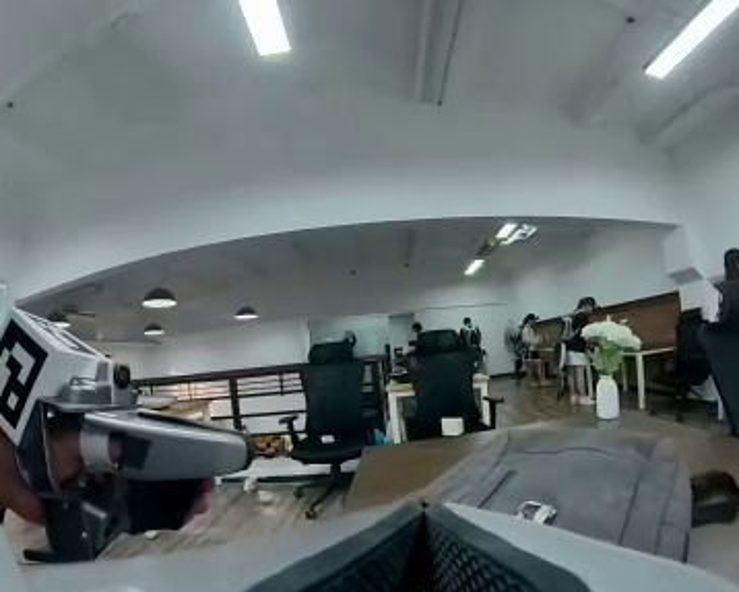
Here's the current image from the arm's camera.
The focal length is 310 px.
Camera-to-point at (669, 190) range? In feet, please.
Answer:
Approx. 7.8 ft
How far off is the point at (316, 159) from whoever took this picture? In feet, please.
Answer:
Approx. 8.6 ft
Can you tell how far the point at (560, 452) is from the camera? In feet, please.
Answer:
Approx. 1.1 ft
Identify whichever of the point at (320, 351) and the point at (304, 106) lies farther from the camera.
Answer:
The point at (304, 106)
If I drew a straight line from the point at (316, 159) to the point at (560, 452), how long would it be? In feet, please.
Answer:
Approx. 9.0 ft
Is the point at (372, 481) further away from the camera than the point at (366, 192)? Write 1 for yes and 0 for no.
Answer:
0
